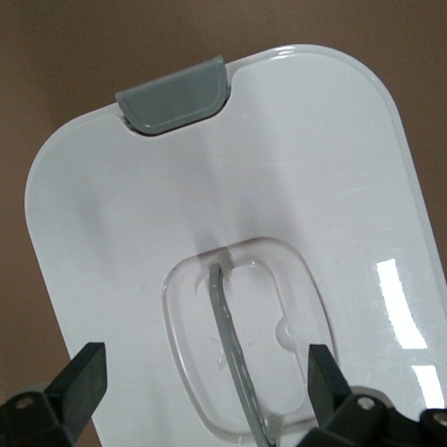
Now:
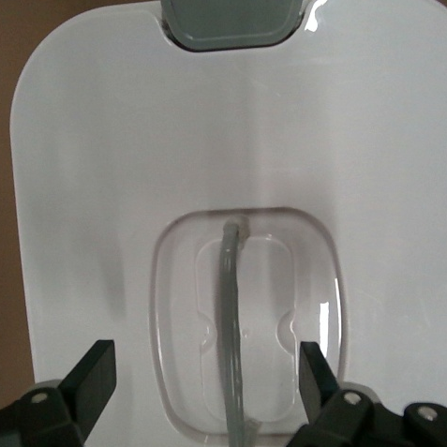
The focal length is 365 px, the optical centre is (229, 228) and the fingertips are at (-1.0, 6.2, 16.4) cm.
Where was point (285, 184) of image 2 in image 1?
[252, 220]
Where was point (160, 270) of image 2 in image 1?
[170, 310]
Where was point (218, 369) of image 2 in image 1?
[232, 380]
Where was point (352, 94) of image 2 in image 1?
[286, 138]
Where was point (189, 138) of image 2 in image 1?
[167, 203]
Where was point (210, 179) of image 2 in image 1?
[192, 230]
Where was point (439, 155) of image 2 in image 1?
[367, 170]
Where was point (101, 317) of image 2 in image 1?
[132, 355]
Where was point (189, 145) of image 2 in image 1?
[169, 209]
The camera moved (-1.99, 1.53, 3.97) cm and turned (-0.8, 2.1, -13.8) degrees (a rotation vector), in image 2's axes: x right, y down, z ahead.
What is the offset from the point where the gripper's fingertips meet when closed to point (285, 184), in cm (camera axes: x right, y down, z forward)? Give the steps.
Match in image 1: (252, 220)
Lens distortion: small
Without the rotation = (252, 220) rotated by (0.8, -2.1, 13.8) degrees = (241, 219)
Parallax in x = 241 − 285 = -44 px
Pixels from centre = 241 − 229 = 12 px
Depth = (focal length × move right − pixels from centre × move ahead) ÷ parallax = (365 × (-1.99) − 12 × 3.97) ÷ (-44) = (-726.35 − 47.64) ÷ (-44) = -773.99 ÷ (-44) = 17.6 cm
Right of the camera = (x − centre x) × depth ÷ focal length = (285 − 229) × 17.6 ÷ 365 = 2.7 cm
Down from the camera = (y − centre y) × depth ÷ focal length = (184 − 228) × 17.6 ÷ 365 = -2.1 cm
From the fingertips = (right, down, depth) − fingertips = (2.7, -2.1, 17.6) − (-1.0, 6.2, 16.4) = (3.7, -8.3, 1.2) cm
Would the fingertips close on that exact spot? no
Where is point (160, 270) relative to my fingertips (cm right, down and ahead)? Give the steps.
Match in image 1: (170, 310)
Lens distortion: small
Without the rotation = (170, 310) rotated by (0.8, -2.1, 13.8) degrees = (139, 287)
Parallax in x = 139 − 160 = -21 px
Pixels from centre = 139 − 229 = -90 px
Depth = (focal length × move right − pixels from centre × move ahead) ÷ parallax = (365 × (-1.99) − (-90) × 3.97) ÷ (-21) = (-726.35 − (-357.3)) ÷ (-21) = -369.05 ÷ (-21) = 17.6 cm
Right of the camera = (x − centre x) × depth ÷ focal length = (160 − 229) × 17.6 ÷ 365 = -3.3 cm
Down from the camera = (y − centre y) × depth ÷ focal length = (270 − 228) × 17.6 ÷ 365 = 2.0 cm
From the fingertips = (right, down, depth) − fingertips = (-3.3, 2.0, 17.6) − (-1.0, 6.2, 16.4) = (-2.3, -4.2, 1.2) cm
Would the fingertips close on that exact spot? no
